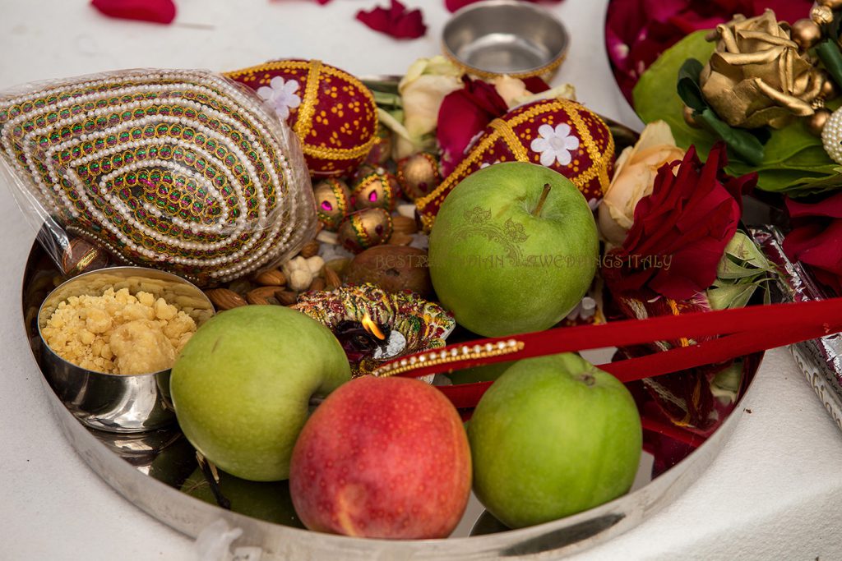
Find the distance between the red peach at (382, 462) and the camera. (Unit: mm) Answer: about 465 mm
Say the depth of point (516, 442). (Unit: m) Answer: about 0.484 m
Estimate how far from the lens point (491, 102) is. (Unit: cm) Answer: about 65.4 cm
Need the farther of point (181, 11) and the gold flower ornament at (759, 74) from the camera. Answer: point (181, 11)
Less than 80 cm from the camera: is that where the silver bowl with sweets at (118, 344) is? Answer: yes
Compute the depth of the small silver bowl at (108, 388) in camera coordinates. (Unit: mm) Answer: about 533 mm
